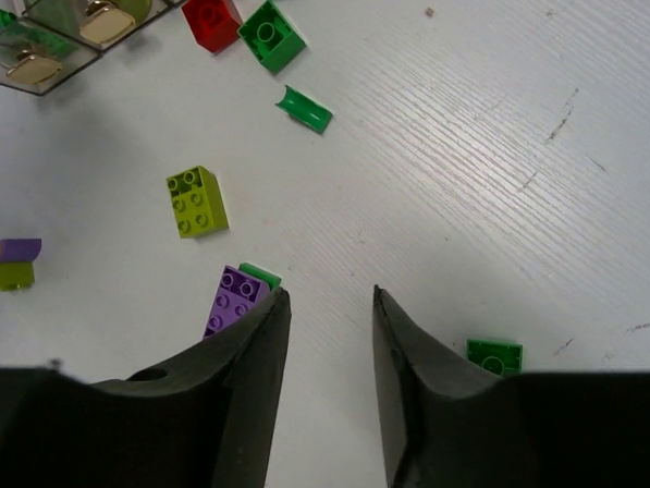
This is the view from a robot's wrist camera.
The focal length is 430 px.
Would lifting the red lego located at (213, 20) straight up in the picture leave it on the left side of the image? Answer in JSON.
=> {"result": "yes"}
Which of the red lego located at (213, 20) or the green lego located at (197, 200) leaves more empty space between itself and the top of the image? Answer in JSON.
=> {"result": "the green lego"}
